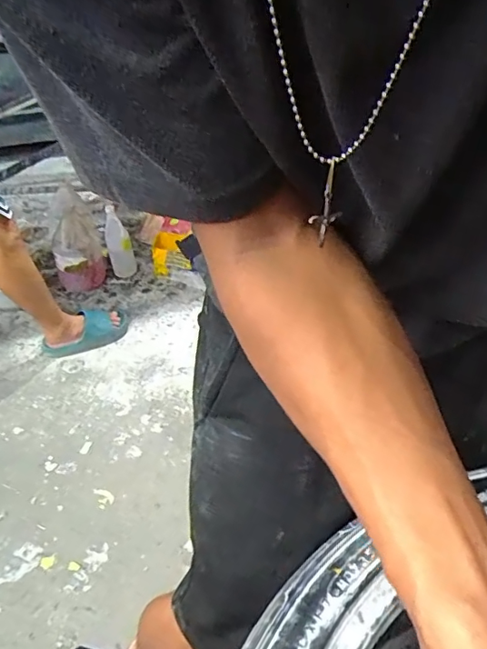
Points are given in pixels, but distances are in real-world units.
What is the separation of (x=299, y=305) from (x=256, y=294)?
2.4 centimetres

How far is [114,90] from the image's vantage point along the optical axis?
216mm

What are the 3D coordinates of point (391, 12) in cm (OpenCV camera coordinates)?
(5.5, -11.6, 19.1)

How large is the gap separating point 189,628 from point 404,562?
39.5cm

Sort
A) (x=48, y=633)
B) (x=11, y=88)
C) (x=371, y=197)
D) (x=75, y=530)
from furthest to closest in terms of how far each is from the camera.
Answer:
(x=11, y=88), (x=75, y=530), (x=48, y=633), (x=371, y=197)

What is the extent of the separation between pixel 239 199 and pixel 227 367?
218mm

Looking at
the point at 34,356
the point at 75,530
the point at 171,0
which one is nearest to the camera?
the point at 171,0

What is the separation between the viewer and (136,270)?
1896mm

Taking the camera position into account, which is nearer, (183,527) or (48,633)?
(48,633)

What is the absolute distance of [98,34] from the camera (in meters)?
0.202

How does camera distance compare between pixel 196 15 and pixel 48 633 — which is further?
pixel 48 633

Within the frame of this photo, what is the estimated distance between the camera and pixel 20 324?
1.653m

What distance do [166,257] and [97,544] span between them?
39.47 inches

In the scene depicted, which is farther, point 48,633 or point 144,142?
point 48,633

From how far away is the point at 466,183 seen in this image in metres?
0.265

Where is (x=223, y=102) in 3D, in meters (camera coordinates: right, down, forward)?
(-0.008, -0.095, 0.222)

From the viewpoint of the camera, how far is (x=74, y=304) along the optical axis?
1856mm

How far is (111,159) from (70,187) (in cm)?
166.3

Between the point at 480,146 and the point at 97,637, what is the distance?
3.626 ft

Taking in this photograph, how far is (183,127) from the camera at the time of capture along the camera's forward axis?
0.226 m

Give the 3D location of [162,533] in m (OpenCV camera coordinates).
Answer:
(-0.181, 0.465, 1.152)

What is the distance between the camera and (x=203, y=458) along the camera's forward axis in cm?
48.4

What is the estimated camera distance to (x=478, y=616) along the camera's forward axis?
0.219m
